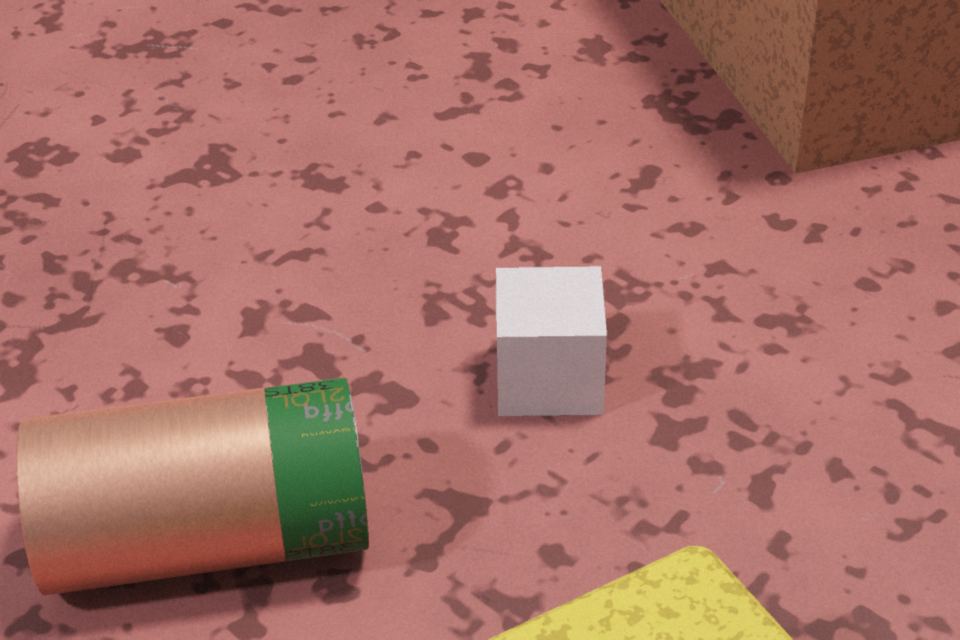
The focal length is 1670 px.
The point at <494, 115> vs the cube at <550, 341>: is the first one nearer the camera?
A) Yes B) No
B) No
The point at <838, 98> vs the battery at <190, 486>: is the first one nearer the camera?
A) Yes B) No
B) No
The point at <360, 482> vs the point at <872, 85>: is the first one nearer the camera?
A) Yes B) No
A) Yes
The point at <843, 132> vs the point at <269, 426>: is the first one nearer the camera?
A) No B) Yes
A) No
How far does the camera sit from the point at <511, 360>?
A) 21 cm B) 34 cm C) 8 cm D) 13 cm
B) 34 cm
Taking depth into account, what's the distance between the battery at <190, 486> and the cube at <550, 341>?
A) 8 cm B) 4 cm
A) 8 cm
